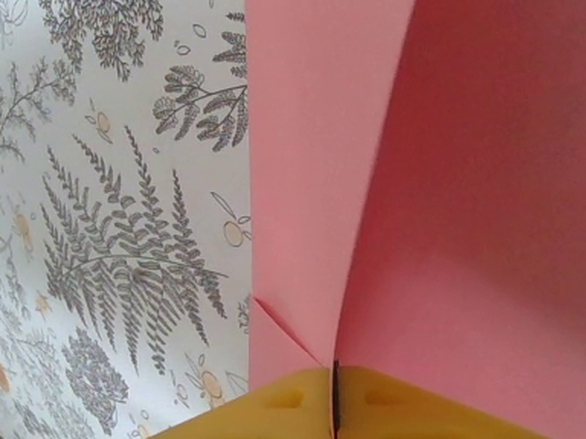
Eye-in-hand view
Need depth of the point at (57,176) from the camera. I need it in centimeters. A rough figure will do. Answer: The depth is 26 centimeters.
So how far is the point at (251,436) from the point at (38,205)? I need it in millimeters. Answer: About 244 millimeters, straight-line.
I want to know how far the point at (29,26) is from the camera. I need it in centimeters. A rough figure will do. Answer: Looks like 23 centimeters.
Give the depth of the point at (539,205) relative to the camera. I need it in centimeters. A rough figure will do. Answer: It's about 10 centimeters away.
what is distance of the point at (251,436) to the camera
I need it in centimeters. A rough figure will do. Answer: That's 7 centimeters.
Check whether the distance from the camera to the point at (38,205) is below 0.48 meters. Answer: Yes.
